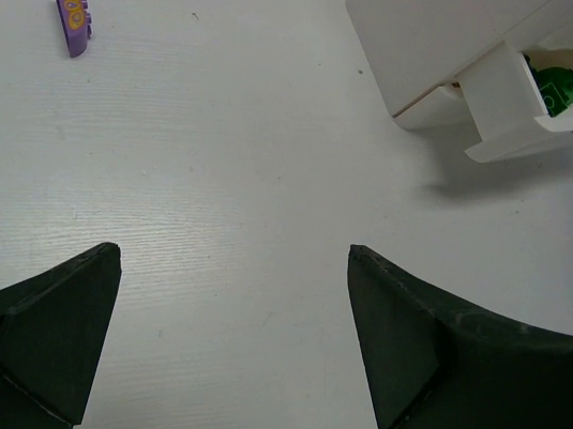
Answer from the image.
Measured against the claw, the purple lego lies left.
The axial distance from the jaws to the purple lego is 29.1 cm.
